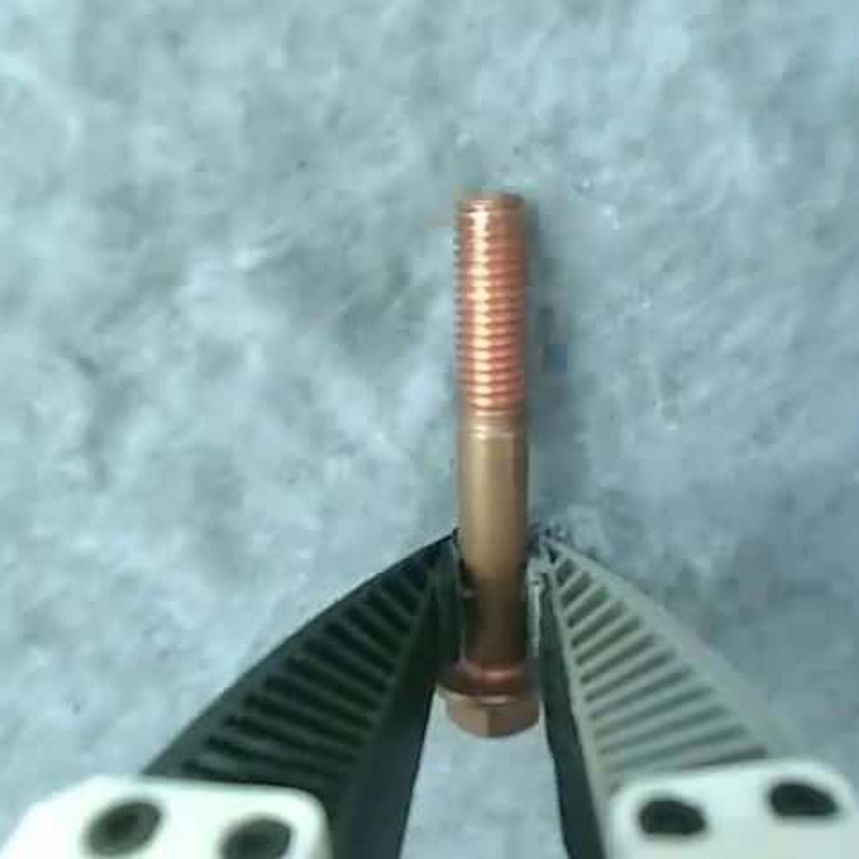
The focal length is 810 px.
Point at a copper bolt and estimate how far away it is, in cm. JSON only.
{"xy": [493, 702], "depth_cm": 12.1}
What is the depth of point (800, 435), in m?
0.12
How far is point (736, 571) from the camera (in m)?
0.13
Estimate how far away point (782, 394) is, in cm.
11.9
